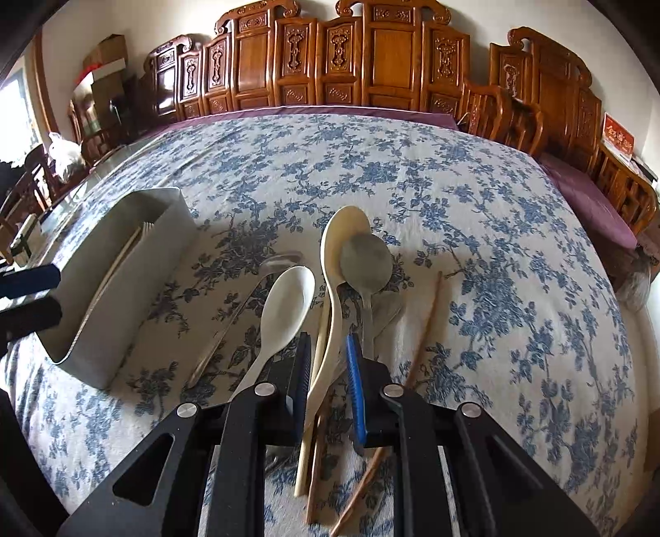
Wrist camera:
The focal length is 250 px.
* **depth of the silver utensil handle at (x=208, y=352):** 0.16 metres
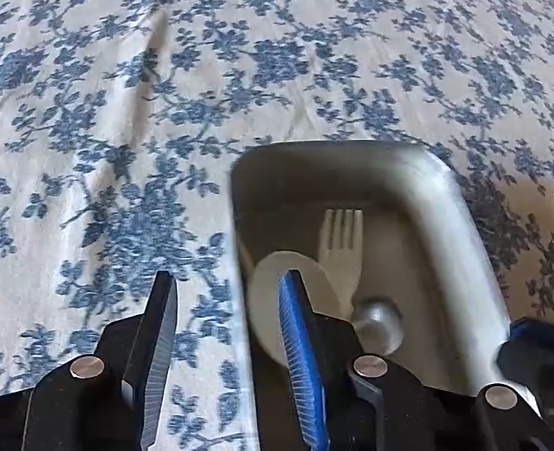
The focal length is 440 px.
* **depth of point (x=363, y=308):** 0.23 metres
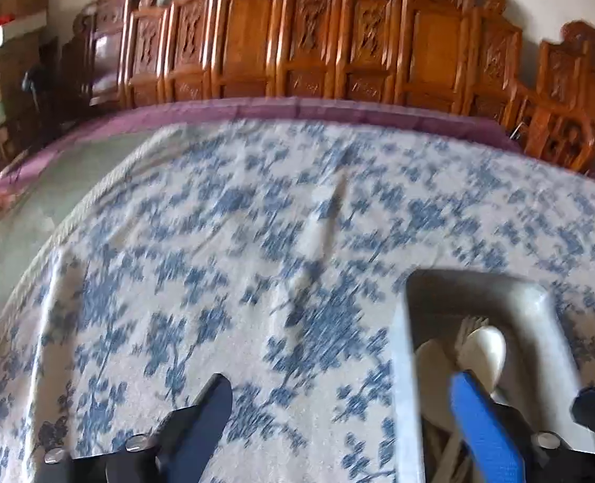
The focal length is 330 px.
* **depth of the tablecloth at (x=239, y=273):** 0.29 metres
